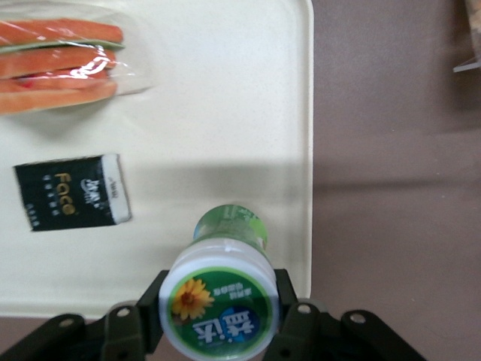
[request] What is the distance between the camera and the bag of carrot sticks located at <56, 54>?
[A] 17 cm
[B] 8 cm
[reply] [A]
